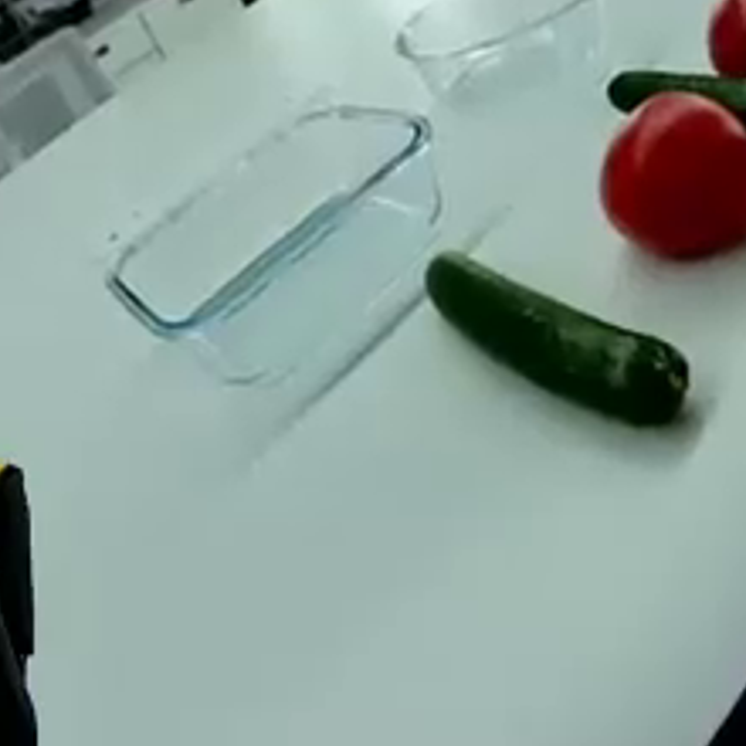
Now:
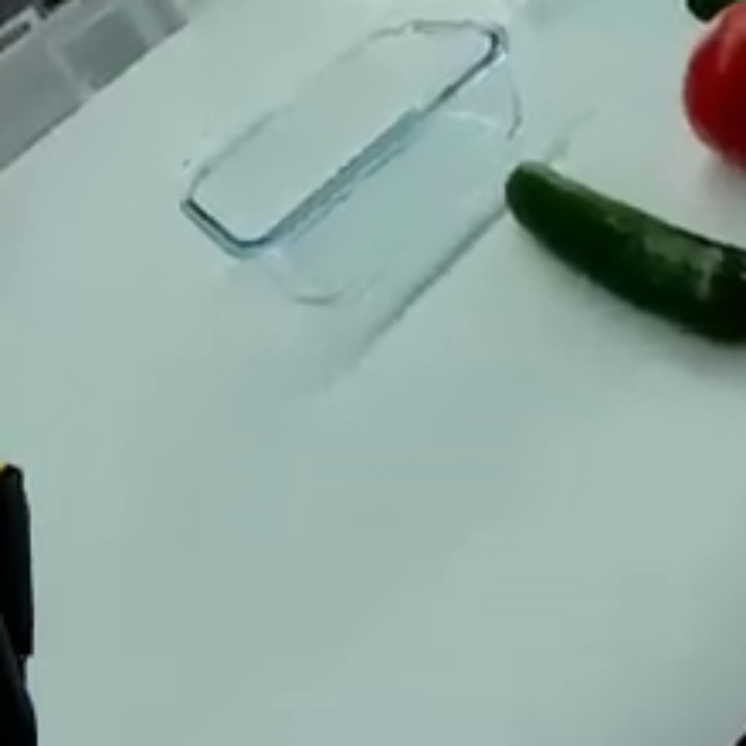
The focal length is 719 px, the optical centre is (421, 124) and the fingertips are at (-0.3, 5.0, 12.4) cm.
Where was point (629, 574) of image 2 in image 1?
[550, 646]
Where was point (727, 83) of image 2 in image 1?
[642, 175]
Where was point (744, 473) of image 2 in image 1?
[664, 548]
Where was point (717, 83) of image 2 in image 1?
[632, 175]
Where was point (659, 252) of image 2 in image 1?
[574, 341]
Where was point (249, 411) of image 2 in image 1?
[174, 488]
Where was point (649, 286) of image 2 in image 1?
[565, 374]
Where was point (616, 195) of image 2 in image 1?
[533, 285]
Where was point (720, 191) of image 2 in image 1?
[635, 280]
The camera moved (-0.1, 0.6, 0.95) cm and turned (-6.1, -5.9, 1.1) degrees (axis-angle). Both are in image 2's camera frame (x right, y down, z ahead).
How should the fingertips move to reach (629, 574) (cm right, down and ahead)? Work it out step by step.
Same point in image 1: (550, 646)
Lens distortion: too large to triangulate
Depth ≈ 17.9 cm
Right of the camera ≈ 6.3 cm
Down from the camera ≈ 13.6 cm
From the fingertips = (right, down, depth) − fingertips = (6.3, 13.6, 17.9) − (-0.3, 5.0, 12.4) = (6.6, 8.6, 5.5) cm
Between the fingers? no
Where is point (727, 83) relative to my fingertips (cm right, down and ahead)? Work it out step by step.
Same point in image 1: (642, 175)
Lens distortion: too large to triangulate
Depth ≈ 27.3 cm
Right of the camera ≈ 12.4 cm
Down from the camera ≈ -1.7 cm
From the fingertips = (right, down, depth) − fingertips = (12.4, -1.7, 27.3) − (-0.3, 5.0, 12.4) = (12.7, -6.7, 14.9) cm
Between the fingers? no
